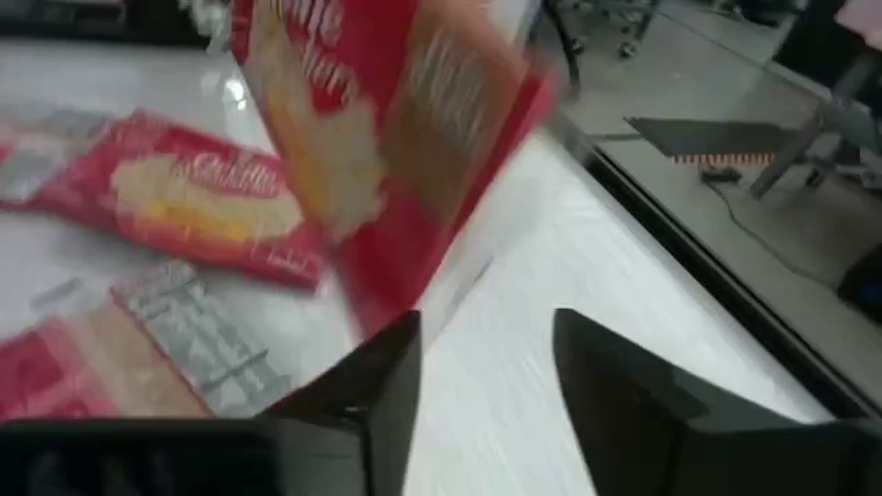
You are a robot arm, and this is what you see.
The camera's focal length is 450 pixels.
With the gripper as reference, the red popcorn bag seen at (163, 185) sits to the left.
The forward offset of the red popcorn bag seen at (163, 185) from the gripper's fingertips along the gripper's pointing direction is 16.6 cm.
